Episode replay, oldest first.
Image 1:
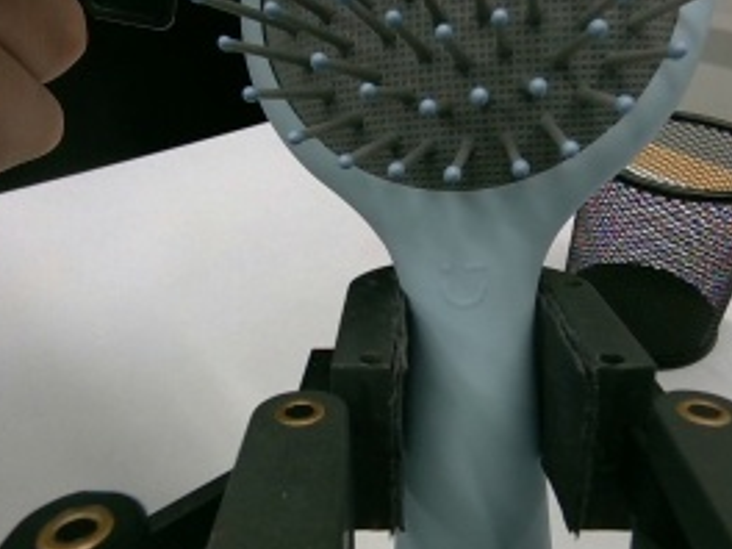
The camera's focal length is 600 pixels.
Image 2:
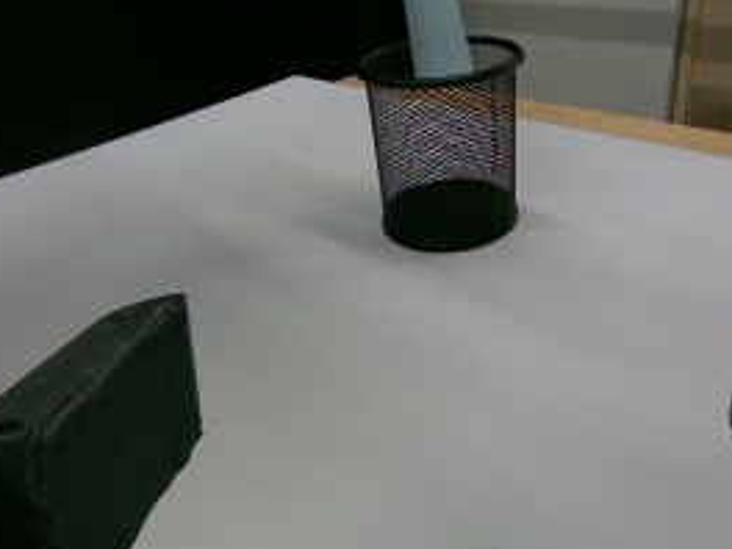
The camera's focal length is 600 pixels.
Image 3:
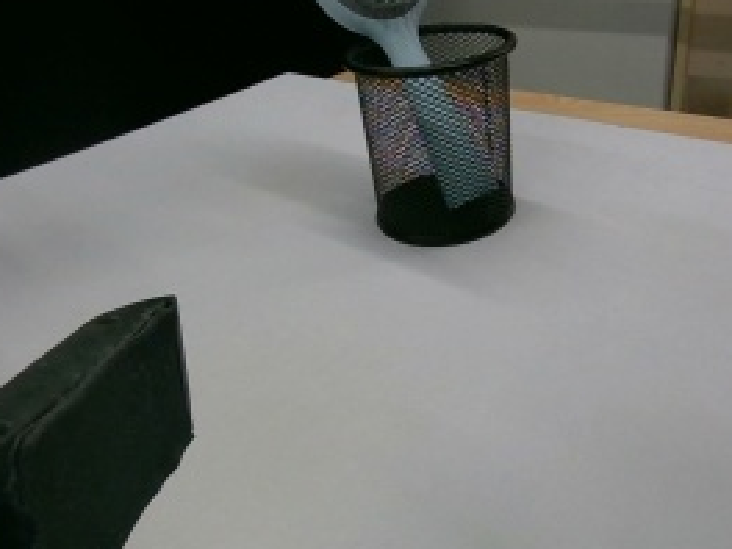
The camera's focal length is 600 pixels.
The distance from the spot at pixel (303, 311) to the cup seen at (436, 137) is 10.8 cm.
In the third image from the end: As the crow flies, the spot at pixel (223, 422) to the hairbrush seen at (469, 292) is 20.6 cm.
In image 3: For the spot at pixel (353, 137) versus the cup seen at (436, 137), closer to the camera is the cup seen at (436, 137).
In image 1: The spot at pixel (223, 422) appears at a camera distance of 26.9 cm.
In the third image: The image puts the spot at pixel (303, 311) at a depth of 30.0 cm.
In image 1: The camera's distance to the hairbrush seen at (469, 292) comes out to 8.9 cm.
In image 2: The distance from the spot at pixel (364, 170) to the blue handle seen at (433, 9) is 16.1 cm.
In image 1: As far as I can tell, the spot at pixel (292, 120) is 9.2 cm from the camera.
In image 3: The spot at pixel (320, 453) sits 22.3 cm from the camera.
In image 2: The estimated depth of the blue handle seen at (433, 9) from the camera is 30.5 cm.
